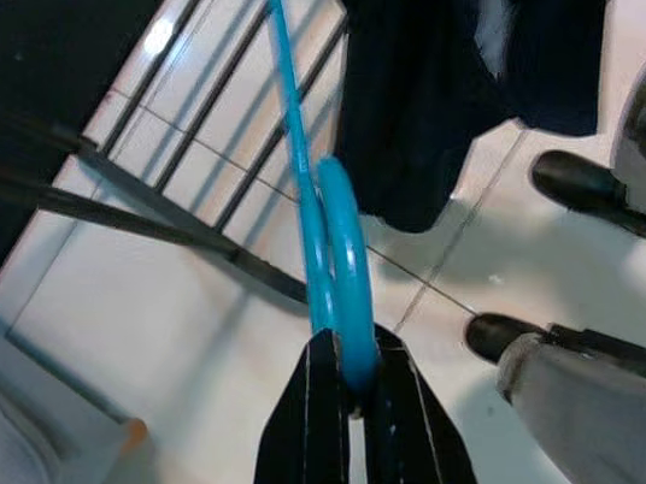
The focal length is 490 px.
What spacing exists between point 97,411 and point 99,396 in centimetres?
11.6

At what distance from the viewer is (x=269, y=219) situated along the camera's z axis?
749 mm

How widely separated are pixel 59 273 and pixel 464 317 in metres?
0.666

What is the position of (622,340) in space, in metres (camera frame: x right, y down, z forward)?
(0.378, 0.124, 0.618)

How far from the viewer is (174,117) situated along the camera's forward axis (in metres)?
0.794

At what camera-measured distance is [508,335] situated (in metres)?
0.609

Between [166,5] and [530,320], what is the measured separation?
76.4 cm

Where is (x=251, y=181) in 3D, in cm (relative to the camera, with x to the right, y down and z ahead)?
(-11.3, -9.5, 76.0)

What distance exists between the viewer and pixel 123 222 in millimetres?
480

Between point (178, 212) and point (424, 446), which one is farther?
point (178, 212)

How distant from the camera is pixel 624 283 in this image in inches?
25.18

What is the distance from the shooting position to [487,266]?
67.8cm

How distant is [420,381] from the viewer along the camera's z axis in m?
0.085

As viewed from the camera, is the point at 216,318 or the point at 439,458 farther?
the point at 216,318

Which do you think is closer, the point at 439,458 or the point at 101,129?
the point at 439,458

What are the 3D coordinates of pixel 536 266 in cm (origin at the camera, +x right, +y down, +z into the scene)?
(29.0, 3.4, 66.5)

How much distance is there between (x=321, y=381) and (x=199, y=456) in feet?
2.456

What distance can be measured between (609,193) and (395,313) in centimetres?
31.3

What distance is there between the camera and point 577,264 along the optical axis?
2.150 ft

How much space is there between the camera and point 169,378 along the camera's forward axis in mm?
766

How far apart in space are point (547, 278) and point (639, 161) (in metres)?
0.287
